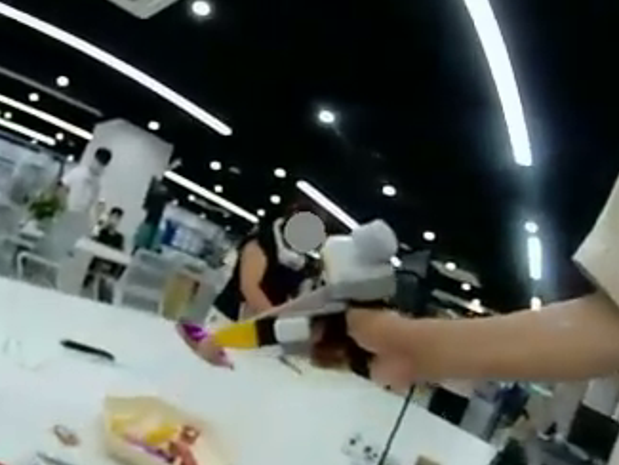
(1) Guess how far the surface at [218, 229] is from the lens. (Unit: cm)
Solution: about 515.5 centimeters
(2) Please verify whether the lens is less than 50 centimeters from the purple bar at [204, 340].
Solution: yes
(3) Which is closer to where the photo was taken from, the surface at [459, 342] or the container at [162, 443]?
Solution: the surface at [459, 342]
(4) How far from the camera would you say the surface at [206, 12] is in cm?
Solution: about 254.8 centimeters
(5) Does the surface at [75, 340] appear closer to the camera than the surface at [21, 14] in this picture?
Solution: yes
